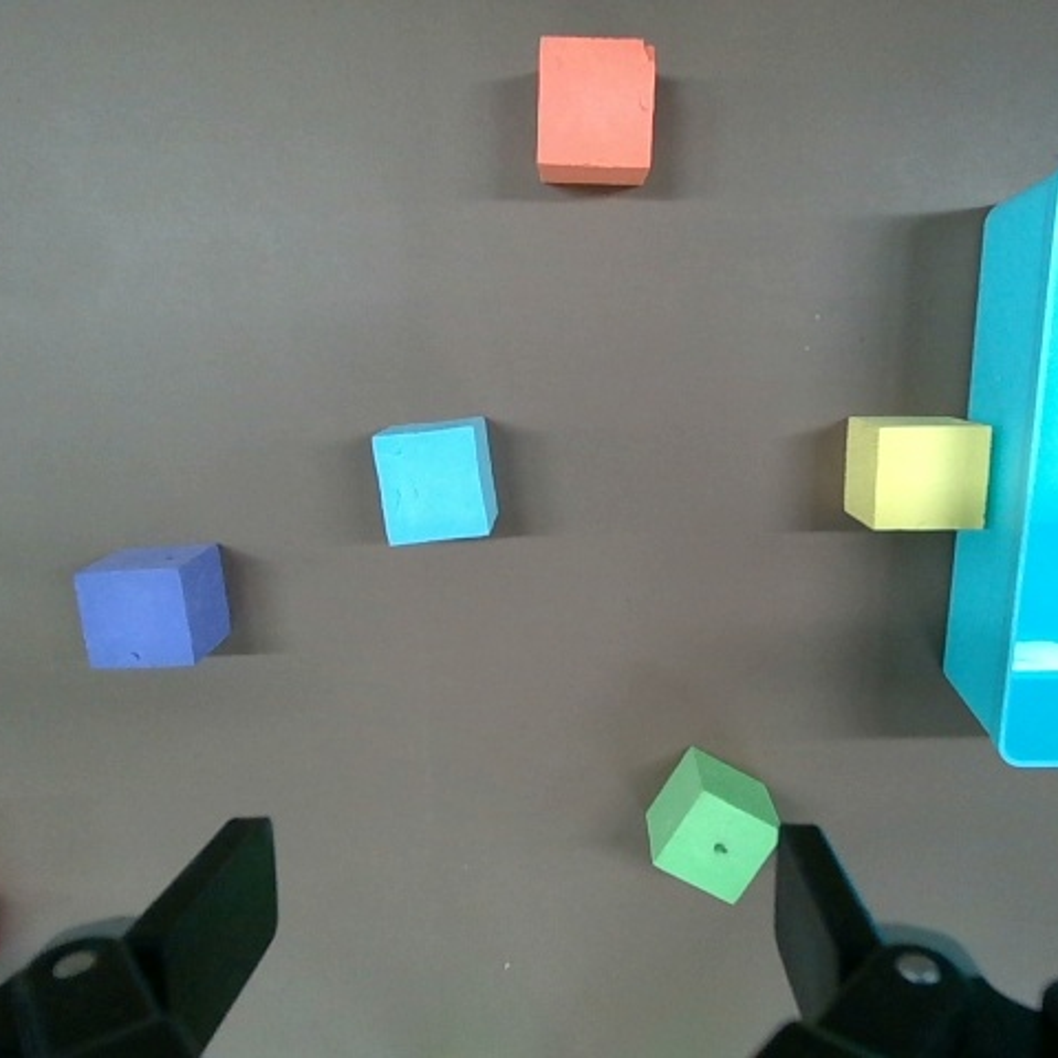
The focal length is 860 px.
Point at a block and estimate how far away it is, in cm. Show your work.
Location: (713, 825)
Endpoints: (683, 879), (741, 773)
Span in the image = √((741 - 683)² + (879 - 773)²) = 121 px
True span ≈ 7.7 cm
Depth = focal length · true span / span in the image = 860 · 7.7 / 121 = 54.7 cm
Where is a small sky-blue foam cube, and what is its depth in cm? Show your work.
Location: (435, 463)
Endpoints: (427, 424), (443, 538)
Span in the image = √((443 - 427)² + (538 - 424)²) = 115 px
True span ≈ 6.4 cm
Depth = focal length · true span / span in the image = 860 · 6.4 / 115 = 47.9 cm
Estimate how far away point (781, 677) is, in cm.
56.5
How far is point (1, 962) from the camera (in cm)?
60.8
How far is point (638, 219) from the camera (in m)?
0.500
